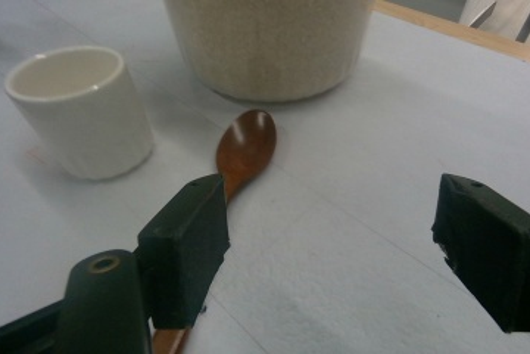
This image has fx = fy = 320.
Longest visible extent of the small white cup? Roughly 3.4 inches.
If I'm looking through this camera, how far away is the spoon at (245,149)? Roughly 9.1 inches.
